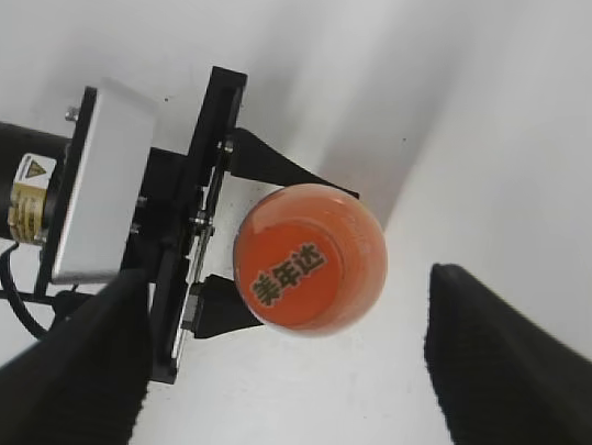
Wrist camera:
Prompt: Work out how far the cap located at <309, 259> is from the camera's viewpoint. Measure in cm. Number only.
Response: 15.4

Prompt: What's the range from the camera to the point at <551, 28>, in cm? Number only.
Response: 36.9

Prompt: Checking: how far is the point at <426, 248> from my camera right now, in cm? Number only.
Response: 38.3

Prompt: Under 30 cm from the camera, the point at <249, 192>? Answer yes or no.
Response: No

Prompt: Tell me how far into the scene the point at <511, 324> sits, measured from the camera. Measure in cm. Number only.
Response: 9.3

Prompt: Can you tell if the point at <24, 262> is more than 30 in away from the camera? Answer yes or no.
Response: No

